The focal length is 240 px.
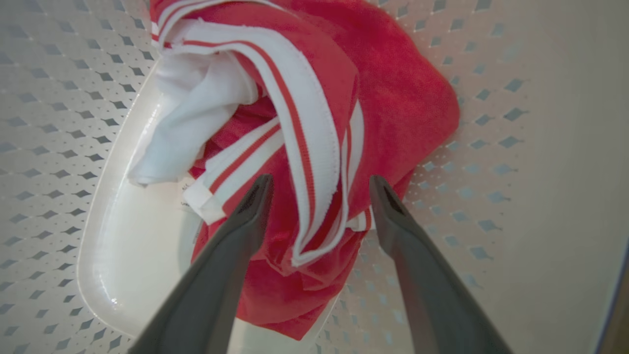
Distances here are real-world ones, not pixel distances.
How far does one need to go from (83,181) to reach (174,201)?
55 mm

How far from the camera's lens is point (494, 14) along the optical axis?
0.354 feet

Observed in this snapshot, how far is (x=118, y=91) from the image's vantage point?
133mm

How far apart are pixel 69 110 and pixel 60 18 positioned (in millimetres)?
41

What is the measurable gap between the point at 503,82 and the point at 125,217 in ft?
0.808

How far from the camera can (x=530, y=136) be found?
0.357 feet

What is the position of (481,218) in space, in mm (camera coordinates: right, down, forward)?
(86, 25, 123)

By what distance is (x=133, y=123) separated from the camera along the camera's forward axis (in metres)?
0.151

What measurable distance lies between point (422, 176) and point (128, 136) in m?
0.194

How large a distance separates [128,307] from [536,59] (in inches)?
11.11

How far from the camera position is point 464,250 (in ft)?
0.412

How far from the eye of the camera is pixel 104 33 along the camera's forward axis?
11.0 cm

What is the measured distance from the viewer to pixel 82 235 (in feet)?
0.466

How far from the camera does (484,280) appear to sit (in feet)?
0.368

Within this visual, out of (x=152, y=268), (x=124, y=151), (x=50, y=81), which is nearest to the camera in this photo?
(x=50, y=81)

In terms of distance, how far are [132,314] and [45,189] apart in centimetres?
10.7

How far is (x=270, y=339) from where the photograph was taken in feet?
0.621

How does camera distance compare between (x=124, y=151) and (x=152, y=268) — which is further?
(x=152, y=268)

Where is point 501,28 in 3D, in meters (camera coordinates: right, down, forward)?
(0.088, -0.067, 0.110)

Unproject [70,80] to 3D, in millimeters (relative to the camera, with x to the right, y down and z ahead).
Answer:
(-113, -41, 105)

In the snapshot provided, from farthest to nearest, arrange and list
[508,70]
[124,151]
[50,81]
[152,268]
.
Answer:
[152,268] > [124,151] > [508,70] > [50,81]
